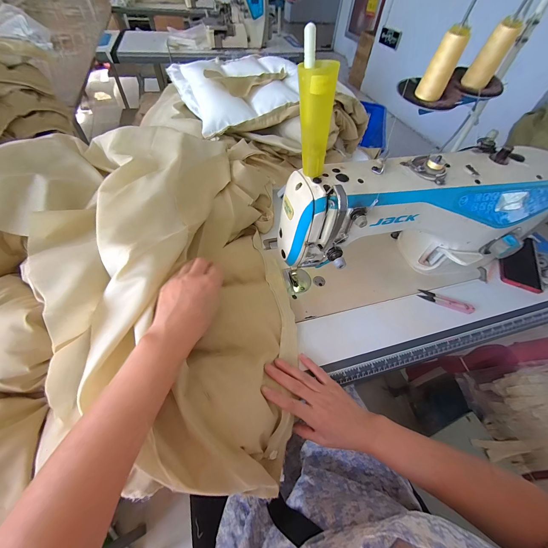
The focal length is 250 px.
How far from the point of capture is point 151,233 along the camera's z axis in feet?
1.132

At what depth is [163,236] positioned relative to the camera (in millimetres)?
342

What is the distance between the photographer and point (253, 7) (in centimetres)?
132.1

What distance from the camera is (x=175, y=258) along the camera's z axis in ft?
1.148

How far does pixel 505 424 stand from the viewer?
22.21 inches

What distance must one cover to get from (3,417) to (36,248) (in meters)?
0.227

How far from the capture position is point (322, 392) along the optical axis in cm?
35.6

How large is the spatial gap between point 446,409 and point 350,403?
29.73 inches

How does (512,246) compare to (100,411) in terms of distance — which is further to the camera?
(512,246)

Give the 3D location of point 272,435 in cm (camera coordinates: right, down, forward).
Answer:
(-0.2, 22.6, 34.3)

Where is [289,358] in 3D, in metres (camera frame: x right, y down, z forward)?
(0.025, 0.135, 0.394)

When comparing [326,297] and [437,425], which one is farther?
[437,425]

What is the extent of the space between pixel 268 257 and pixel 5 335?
0.373m

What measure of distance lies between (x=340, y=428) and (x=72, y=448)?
0.296 m

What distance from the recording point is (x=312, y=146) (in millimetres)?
290

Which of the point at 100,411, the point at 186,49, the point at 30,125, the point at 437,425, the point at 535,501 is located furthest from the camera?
the point at 186,49

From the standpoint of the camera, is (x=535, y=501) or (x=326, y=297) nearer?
(x=535, y=501)

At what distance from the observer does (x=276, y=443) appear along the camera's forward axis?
0.346 metres

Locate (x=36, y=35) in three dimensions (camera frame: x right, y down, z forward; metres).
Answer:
(-1.159, -1.161, 1.197)

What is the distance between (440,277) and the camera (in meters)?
0.523

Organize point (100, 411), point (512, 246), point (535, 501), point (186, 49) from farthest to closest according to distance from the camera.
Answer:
point (186, 49)
point (512, 246)
point (535, 501)
point (100, 411)

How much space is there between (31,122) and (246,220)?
779mm

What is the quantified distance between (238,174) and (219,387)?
0.397m
